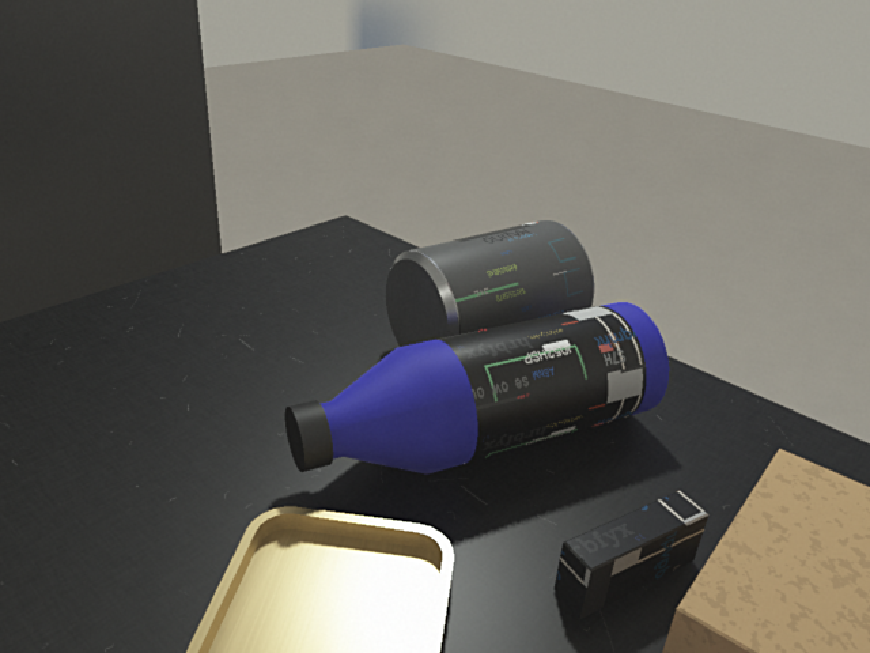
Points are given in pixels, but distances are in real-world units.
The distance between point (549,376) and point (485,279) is 7.9 cm.
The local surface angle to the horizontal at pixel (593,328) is 14°.
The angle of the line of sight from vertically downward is 60°.
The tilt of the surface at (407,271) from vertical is 0°.
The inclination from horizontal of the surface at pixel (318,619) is 0°.
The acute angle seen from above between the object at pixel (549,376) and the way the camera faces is 62°.
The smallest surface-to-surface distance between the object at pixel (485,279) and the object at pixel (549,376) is 0.8 cm.
